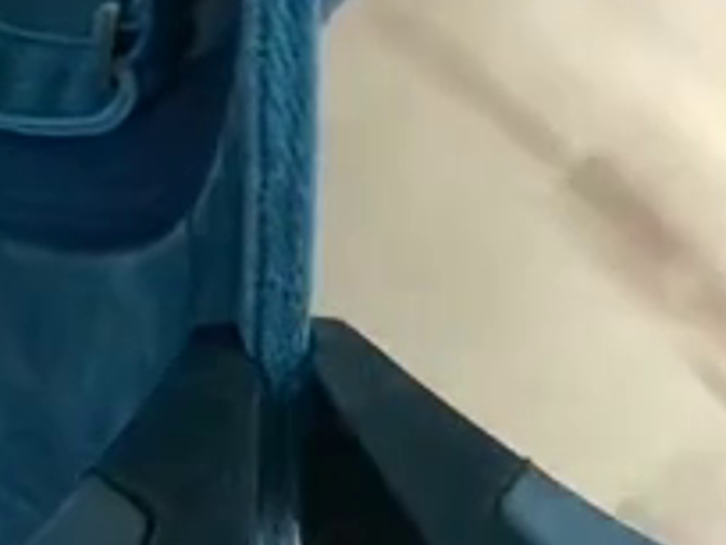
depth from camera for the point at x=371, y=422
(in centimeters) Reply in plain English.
Maybe 8.6 cm.
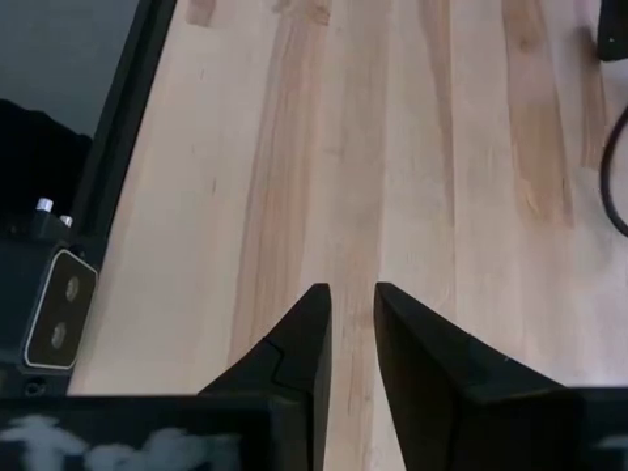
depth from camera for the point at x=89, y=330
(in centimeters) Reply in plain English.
Maybe 19.4 cm.
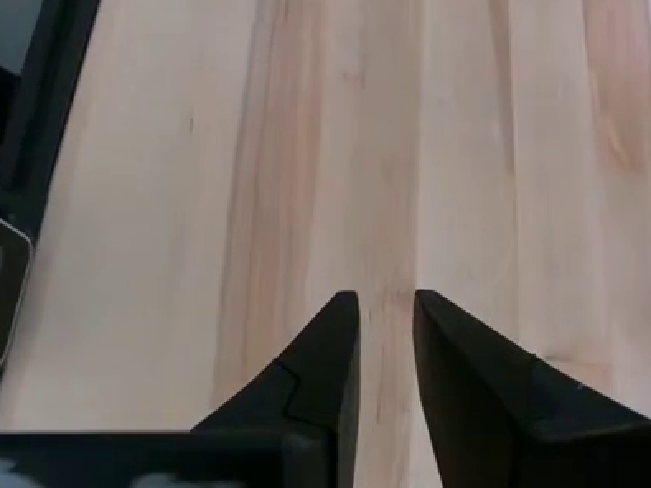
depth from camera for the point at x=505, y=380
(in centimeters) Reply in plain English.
Maybe 6.9 cm.
